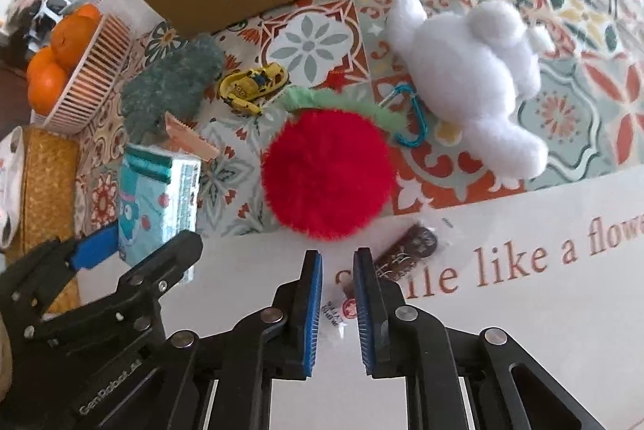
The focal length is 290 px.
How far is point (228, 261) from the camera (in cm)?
21.0
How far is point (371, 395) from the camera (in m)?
0.165
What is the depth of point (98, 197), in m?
0.273
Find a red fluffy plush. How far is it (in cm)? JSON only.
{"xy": [327, 174], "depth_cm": 14.7}
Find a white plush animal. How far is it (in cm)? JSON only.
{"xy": [474, 79], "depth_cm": 14.0}
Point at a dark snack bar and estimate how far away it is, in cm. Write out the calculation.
Pixel: (403, 252)
Opposite edges: (396, 240), (416, 266)
Size in pixels = √((416 - 396)² + (266 - 240)²) = 33 px
Actual size ≈ 2.0 cm
Distance from the camera = focal length × actual size / size in pixels = 290 × 2.0 / 33 = 17.6 cm
